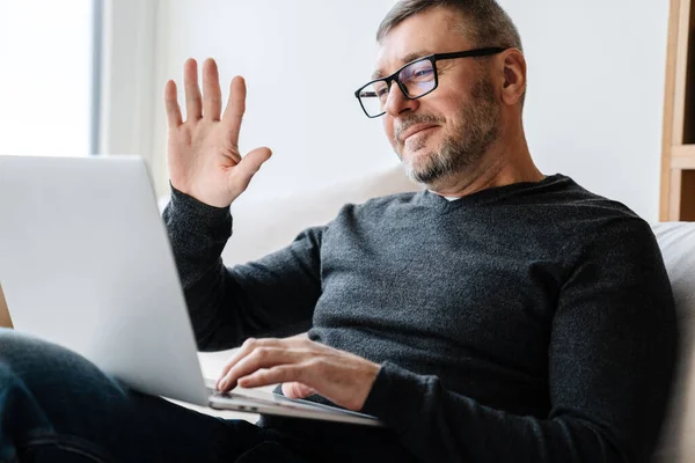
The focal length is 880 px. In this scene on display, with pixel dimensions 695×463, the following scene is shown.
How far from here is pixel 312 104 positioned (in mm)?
2414

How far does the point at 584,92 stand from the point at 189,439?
1.21 metres

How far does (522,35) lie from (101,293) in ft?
4.29

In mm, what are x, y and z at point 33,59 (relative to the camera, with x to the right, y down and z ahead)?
(-860, -470, 2410)

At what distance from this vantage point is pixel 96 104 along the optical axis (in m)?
2.63

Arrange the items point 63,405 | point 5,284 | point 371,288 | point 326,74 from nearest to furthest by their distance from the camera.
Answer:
point 63,405 → point 5,284 → point 371,288 → point 326,74

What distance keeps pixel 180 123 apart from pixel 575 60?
915 mm

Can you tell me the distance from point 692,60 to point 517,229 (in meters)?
0.55

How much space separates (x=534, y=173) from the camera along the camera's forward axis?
142 cm

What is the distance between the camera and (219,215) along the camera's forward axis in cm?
136

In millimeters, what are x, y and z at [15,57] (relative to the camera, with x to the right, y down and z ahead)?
(-890, -468, 2363)

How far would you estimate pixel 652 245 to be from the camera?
1.17 meters

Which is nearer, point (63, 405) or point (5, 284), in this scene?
point (63, 405)

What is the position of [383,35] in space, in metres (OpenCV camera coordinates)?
(0.06, -0.32, 1.46)

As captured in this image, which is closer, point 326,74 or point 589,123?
point 589,123

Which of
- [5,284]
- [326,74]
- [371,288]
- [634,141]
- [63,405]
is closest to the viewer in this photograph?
[63,405]

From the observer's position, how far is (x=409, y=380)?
990 mm

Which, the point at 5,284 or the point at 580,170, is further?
the point at 580,170

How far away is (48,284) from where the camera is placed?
102cm

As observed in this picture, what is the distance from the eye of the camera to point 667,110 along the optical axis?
1.56 metres

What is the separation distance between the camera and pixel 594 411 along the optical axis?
1.02 m

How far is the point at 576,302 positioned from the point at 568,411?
5.8 inches

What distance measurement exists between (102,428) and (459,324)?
1.69ft
